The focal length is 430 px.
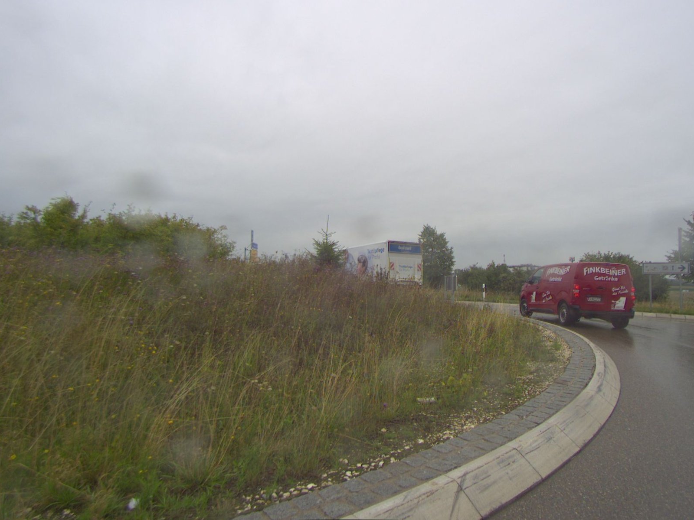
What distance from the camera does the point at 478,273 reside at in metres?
37.2

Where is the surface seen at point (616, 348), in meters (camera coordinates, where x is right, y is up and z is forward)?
(5.41, -1.70, 8.50)

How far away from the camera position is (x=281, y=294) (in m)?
7.87

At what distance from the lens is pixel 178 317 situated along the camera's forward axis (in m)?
6.00

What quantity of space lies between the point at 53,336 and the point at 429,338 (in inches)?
223

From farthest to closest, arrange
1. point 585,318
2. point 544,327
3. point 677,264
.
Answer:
1. point 677,264
2. point 585,318
3. point 544,327

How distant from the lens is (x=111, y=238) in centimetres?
1042

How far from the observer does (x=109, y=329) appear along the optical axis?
4.71 meters

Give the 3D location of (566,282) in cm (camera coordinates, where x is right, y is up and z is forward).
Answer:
(665, -65, 1286)

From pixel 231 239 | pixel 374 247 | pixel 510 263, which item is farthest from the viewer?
pixel 510 263

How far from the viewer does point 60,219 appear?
10.2 meters

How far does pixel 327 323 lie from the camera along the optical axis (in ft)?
23.4

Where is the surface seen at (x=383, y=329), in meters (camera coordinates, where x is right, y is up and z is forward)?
(0.63, -1.15, 7.30)

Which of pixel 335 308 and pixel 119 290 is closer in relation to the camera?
pixel 119 290

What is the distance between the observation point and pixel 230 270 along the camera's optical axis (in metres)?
7.94

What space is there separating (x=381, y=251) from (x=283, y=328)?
19.4 m

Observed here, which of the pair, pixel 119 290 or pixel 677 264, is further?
pixel 677 264

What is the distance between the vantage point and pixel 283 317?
6.64m

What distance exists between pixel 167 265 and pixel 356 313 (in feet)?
11.5

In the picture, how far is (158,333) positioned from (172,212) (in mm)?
10194

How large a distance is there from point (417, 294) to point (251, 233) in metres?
26.7

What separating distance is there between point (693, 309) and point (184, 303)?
21.8m
